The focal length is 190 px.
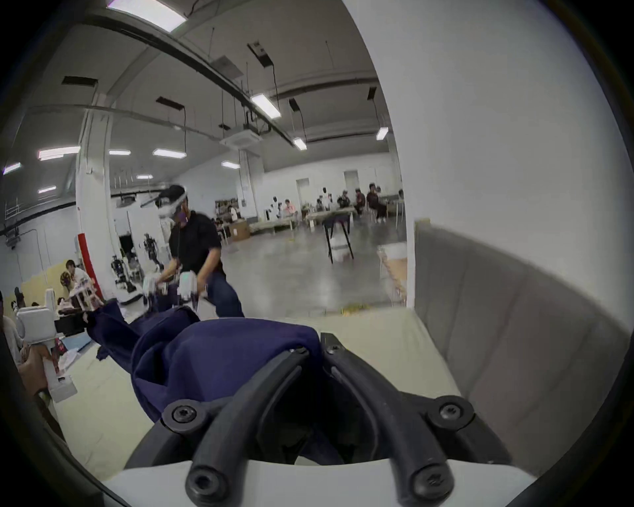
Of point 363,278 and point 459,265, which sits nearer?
point 459,265

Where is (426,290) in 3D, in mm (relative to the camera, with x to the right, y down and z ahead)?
(334, 112, 506)

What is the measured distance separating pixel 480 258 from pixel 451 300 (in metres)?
0.15

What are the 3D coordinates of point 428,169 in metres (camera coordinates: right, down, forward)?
(0.432, -0.328, 0.596)

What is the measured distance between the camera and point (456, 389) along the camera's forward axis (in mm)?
303

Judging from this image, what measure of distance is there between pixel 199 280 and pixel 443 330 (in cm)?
130.1

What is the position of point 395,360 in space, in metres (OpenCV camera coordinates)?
(0.233, 0.315, 0.468)

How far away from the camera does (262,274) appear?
9.507ft

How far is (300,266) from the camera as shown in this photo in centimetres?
294.7

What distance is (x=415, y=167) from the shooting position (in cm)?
69.8

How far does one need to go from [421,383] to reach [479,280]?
1.008 feet

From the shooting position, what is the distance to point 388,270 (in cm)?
228.3

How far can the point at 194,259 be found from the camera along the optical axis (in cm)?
115.8

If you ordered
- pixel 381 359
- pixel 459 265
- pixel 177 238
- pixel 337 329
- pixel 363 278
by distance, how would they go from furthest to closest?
pixel 363 278, pixel 177 238, pixel 337 329, pixel 381 359, pixel 459 265

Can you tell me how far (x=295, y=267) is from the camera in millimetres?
2915

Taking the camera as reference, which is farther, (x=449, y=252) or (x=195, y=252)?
(x=195, y=252)

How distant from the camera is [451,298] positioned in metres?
0.37

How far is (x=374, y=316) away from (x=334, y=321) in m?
0.16

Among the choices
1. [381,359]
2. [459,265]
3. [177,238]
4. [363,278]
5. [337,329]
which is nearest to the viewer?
[459,265]

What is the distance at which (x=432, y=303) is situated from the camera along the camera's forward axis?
1.542ft

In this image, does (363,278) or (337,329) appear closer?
(337,329)

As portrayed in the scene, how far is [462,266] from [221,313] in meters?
1.26

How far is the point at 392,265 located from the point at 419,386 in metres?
1.88
